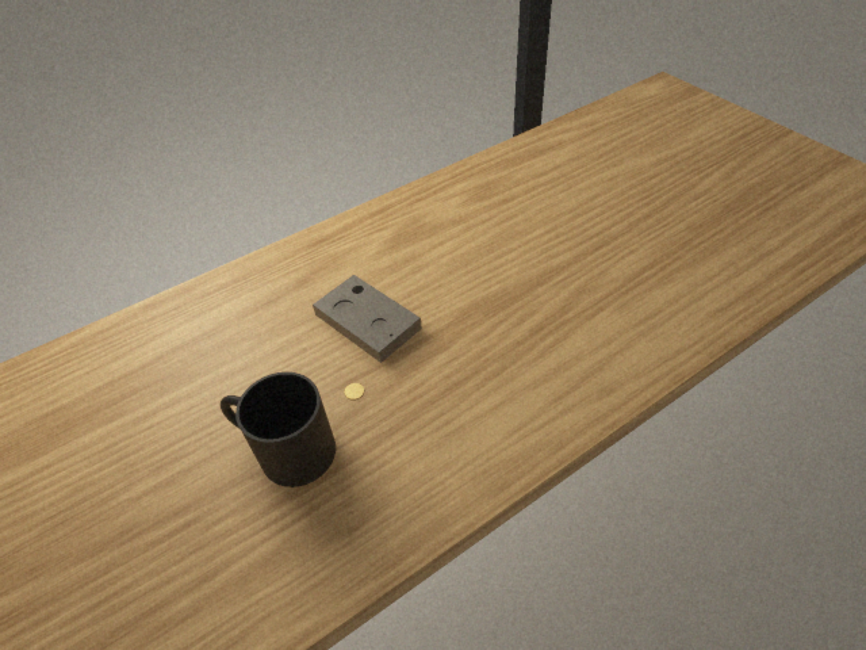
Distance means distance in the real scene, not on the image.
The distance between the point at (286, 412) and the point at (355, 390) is 8.3 centimetres.
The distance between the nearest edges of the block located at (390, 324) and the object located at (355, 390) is 3.8 centimetres.
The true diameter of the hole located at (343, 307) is 2.7 centimetres.
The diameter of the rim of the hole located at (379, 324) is 1.9 centimetres.
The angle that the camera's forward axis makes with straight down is 42°.
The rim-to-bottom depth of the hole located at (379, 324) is 0.3 centimetres.
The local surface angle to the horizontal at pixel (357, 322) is 0°.
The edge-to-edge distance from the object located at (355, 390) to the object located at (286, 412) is 4.2 centimetres.
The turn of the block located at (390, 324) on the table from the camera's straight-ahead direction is 44°.
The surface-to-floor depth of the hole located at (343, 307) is 0.3 centimetres.
